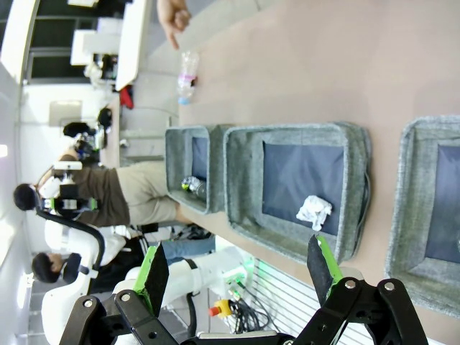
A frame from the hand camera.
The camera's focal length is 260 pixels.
(1) The paper ball at pixel (314, 210) — how wide is it in reality?
A) 34 mm
B) 49 mm
Solution: B
